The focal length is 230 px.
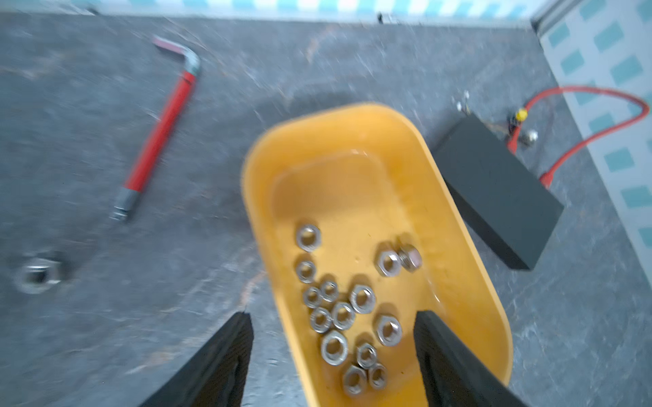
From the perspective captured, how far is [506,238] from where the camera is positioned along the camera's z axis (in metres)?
0.254

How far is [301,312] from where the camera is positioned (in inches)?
8.27

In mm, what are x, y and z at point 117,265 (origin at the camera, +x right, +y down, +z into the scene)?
(-183, 54, 198)

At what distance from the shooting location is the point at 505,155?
0.284 metres

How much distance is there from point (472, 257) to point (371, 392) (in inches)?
5.78

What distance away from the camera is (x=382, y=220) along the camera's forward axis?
25.3 cm

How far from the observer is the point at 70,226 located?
0.197 metres

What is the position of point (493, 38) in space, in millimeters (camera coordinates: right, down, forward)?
(275, -249, 378)

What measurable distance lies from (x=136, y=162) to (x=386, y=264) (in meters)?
0.266

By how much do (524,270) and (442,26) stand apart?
13.74 inches

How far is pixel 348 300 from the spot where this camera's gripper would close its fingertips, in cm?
13.7

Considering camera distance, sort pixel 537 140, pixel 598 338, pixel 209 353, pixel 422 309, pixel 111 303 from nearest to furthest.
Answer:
1. pixel 209 353
2. pixel 111 303
3. pixel 422 309
4. pixel 598 338
5. pixel 537 140

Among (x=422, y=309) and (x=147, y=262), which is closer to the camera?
(x=147, y=262)

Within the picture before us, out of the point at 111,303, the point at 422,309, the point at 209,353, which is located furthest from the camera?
the point at 422,309

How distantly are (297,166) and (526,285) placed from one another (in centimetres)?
30.4

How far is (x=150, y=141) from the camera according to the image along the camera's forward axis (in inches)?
8.73

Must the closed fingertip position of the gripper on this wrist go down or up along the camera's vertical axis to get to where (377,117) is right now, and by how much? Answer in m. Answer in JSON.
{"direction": "up", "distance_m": 0.122}

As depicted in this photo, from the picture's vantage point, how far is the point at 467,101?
32.8cm

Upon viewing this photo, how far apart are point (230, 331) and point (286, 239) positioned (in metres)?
0.145

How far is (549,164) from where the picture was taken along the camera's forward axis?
0.334m

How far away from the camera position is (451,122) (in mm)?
312

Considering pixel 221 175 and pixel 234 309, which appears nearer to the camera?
pixel 234 309

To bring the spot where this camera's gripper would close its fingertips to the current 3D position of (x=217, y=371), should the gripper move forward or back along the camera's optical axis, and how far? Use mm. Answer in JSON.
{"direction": "back", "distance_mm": 23}

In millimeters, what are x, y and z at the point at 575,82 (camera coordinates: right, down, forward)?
(457, -200, 420)

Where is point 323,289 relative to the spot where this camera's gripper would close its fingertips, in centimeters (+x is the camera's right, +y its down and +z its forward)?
(-0.4, 3.1, 12.2)

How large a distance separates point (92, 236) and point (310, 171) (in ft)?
0.662
